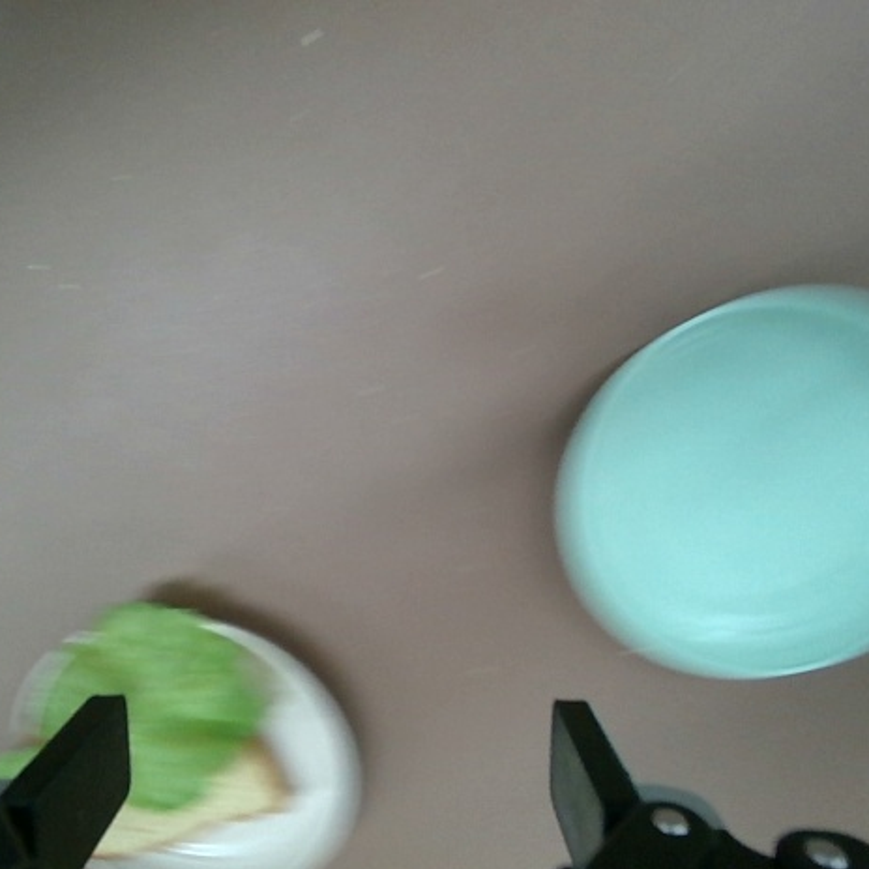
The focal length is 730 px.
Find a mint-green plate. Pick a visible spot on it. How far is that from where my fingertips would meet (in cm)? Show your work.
Where the fingertips would meet: at (348, 716), depth ≈ 16.4 cm
Mint-green plate: at (776, 486), depth ≈ 37.4 cm
Ahead = object depth − fingertip depth = 37.4 − 16.4 = 21.0 cm
Right of the fingertips ≈ 20.8 cm
Down from the fingertips ≈ -4.2 cm
Total distance = √(ahead² + right² + down²) = √(21.0² + 20.8² + (-4.2)²) = 29.9 cm
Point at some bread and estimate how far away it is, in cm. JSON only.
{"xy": [248, 787], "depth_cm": 43.7}
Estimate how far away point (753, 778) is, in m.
0.425
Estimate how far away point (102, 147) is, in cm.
37.3
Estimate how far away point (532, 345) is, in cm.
37.5
